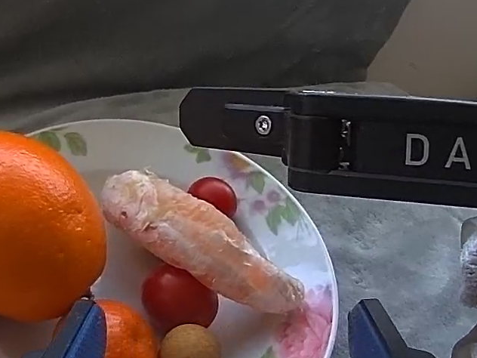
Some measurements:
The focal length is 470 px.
In the camera image, the peeled pomelo segment at pixel (198, 239) is absent from which side of the small tangerine at pixel (122, 353): left or right? Format: JSON
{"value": "left"}
Suppose I flip the picture like a mirror. Where does the peeled pomelo segment at pixel (198, 239) land relative to the small tangerine at pixel (122, 353): right or left? Format: JSON
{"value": "left"}
Tearing strips off a print of this image starting at its bottom, which of the small tangerine at pixel (122, 353) or the peeled pomelo segment at pixel (198, 239) is torn away first? Format: JSON
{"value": "the small tangerine"}
